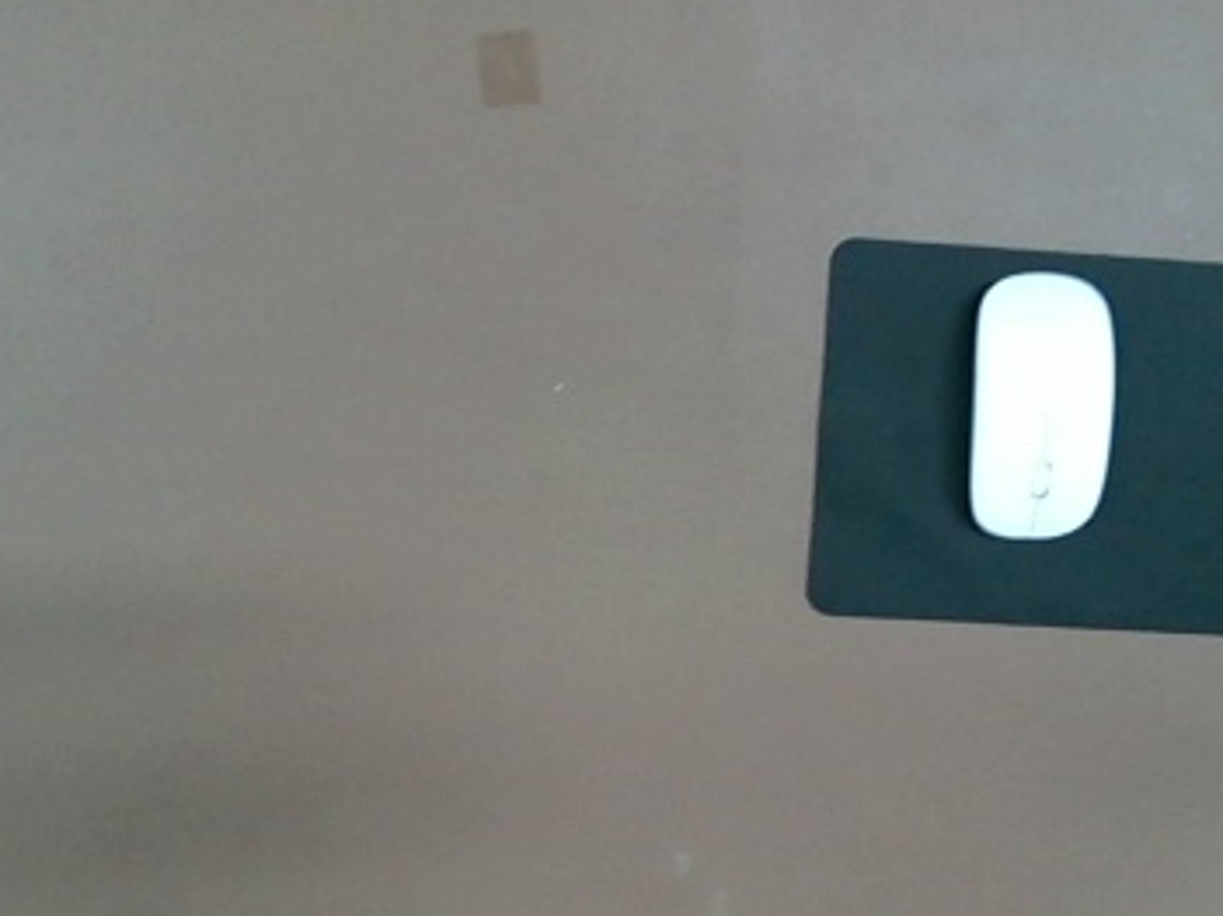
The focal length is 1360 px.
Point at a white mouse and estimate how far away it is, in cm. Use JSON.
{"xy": [1040, 444], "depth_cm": 58.2}
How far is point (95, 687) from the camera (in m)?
0.586
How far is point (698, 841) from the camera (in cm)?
60.6
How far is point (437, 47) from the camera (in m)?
0.553
